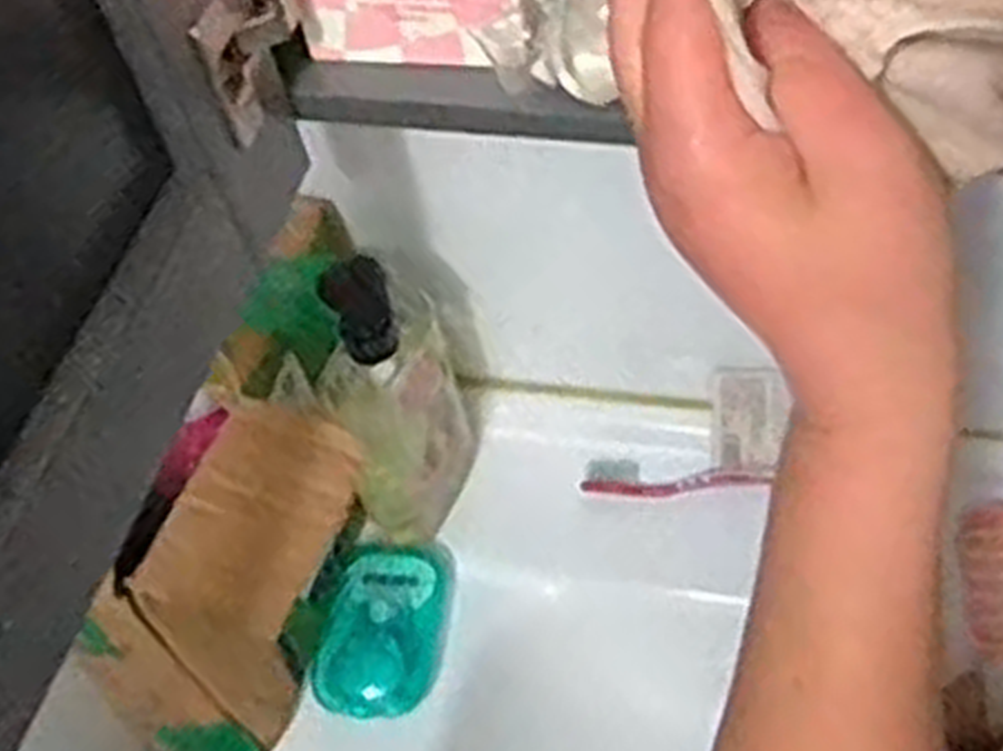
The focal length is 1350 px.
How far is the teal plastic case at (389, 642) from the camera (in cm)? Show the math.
Opposite edges: (378, 543), (378, 720)
Real span ≈ 9.8 cm
Span in the image = 720 − 543 = 177 px
Depth = focal length × real span ÷ span in the image = 1350 × 9.8 ÷ 177 = 74.7 cm
